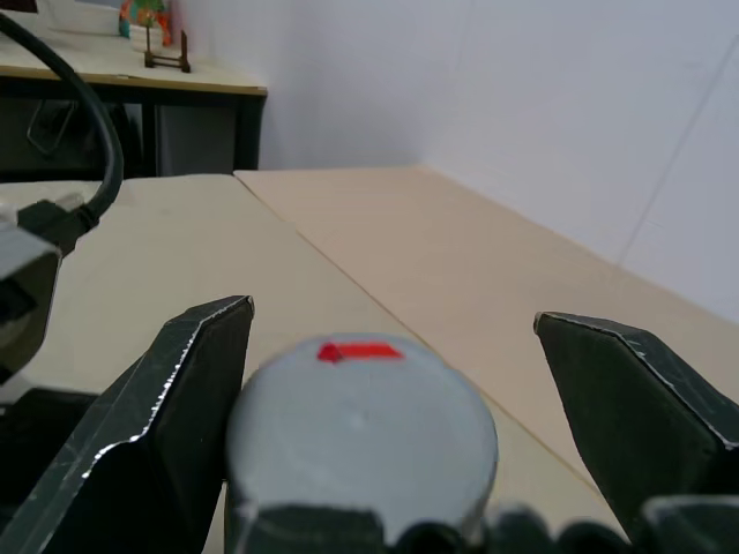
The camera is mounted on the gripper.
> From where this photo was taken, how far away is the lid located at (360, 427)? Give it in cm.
~6.8 cm
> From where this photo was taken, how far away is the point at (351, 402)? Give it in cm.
~7.1 cm
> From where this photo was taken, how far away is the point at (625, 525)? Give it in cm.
~7.1 cm
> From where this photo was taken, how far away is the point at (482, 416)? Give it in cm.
~8.0 cm
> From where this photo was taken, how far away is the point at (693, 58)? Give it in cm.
~52.0 cm
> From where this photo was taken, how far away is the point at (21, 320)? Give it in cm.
~11.4 cm
